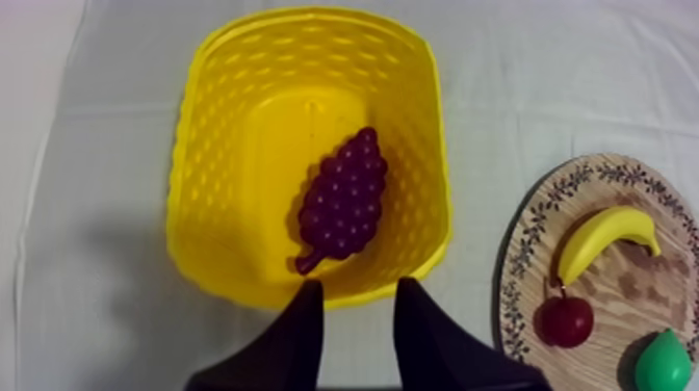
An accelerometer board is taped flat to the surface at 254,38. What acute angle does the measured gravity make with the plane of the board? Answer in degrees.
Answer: 9°
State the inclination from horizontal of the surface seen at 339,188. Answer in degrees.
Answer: 6°
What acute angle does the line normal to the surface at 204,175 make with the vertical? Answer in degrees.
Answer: 81°
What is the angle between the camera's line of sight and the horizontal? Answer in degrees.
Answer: 75°
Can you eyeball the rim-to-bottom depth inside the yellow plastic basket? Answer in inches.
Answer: 4.3 inches
